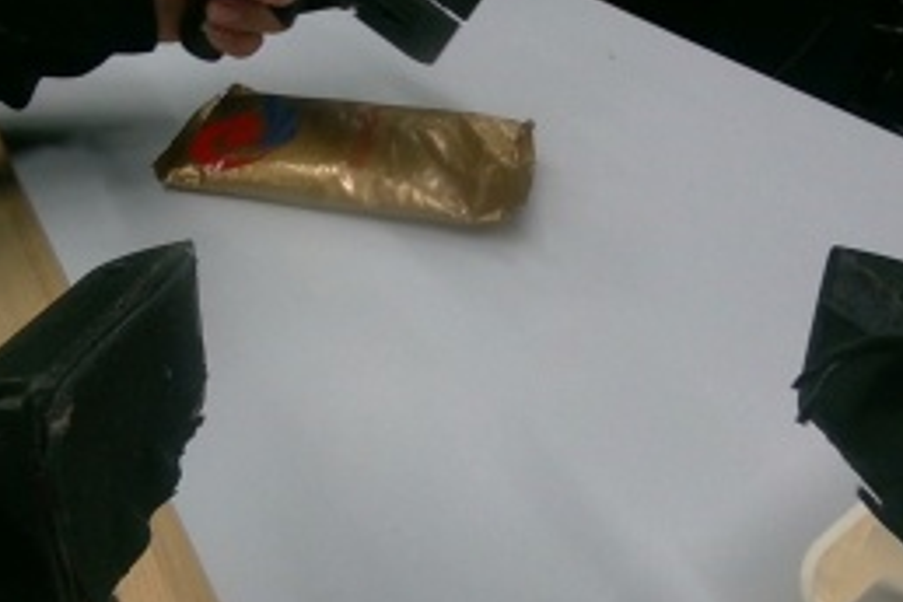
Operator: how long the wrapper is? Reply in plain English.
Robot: In real life, the wrapper is about 19.3 centimetres long.
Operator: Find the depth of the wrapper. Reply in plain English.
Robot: The z-distance from the camera to the wrapper is 39.6 centimetres.
